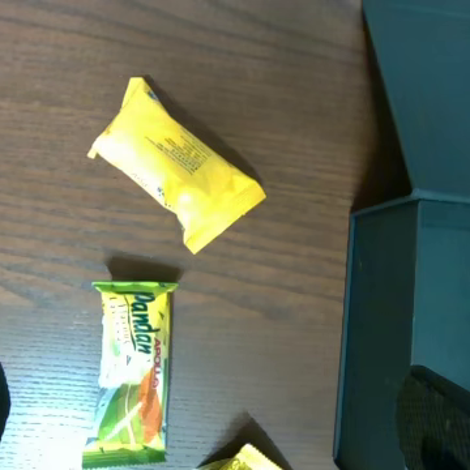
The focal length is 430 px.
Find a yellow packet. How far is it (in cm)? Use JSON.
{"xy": [176, 166], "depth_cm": 27.1}
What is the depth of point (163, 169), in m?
0.272
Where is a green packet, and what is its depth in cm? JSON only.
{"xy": [132, 372], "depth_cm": 27.4}
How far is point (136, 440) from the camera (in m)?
0.272
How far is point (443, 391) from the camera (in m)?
0.079
